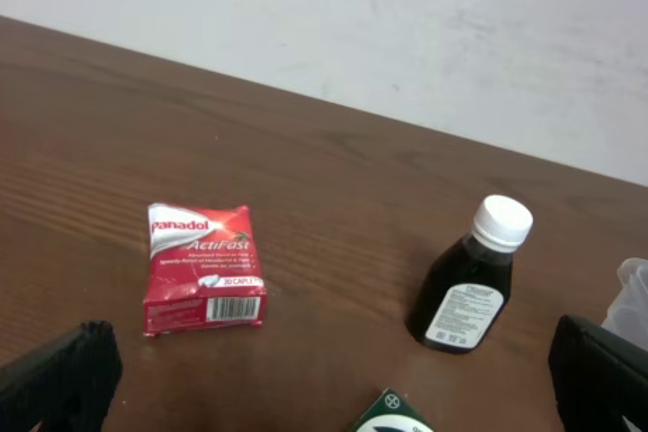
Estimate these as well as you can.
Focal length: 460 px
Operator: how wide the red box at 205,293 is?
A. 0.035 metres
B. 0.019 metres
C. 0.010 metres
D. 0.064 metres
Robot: D.
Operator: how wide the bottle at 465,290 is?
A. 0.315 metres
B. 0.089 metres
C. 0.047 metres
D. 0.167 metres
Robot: C.
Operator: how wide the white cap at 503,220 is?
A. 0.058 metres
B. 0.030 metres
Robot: B.
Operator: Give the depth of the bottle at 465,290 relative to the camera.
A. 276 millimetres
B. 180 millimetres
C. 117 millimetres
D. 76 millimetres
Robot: A.
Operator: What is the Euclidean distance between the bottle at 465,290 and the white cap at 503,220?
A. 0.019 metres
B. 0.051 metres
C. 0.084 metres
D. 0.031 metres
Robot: B.
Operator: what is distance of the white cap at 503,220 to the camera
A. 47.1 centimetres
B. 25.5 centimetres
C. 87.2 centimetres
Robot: B.
